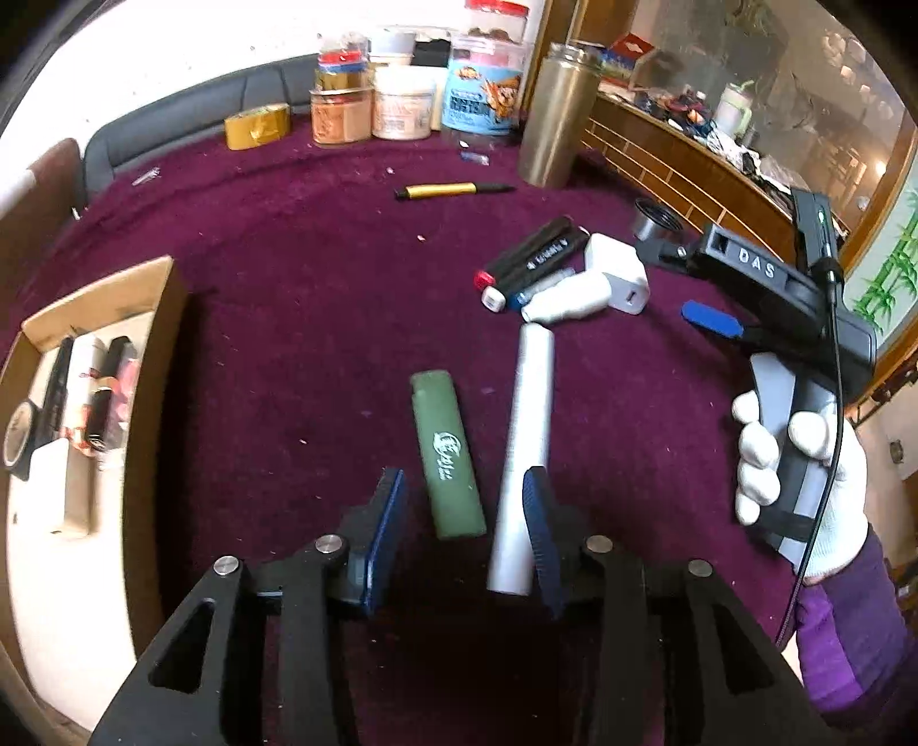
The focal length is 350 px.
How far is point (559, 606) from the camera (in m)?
0.066
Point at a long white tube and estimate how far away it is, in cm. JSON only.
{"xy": [529, 413], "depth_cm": 16.4}
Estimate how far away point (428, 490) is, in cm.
14.3
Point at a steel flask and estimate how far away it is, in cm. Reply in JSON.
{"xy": [557, 120], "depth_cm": 27.2}
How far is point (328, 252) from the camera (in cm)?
22.4
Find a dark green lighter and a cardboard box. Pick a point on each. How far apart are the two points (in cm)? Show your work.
Dark green lighter: pixel (448, 454), depth ≈ 14.6 cm
Cardboard box: pixel (155, 368), depth ≈ 13.2 cm
Difference across the image ≈ 15.7 cm
Depth difference = 14.6 - 13.2 = 1.4 cm
Straight-line distance = sqrt(difference across the image^2 + depth difference^2) = sqrt(15.7^2 + 1.4^2) = 15.8 cm
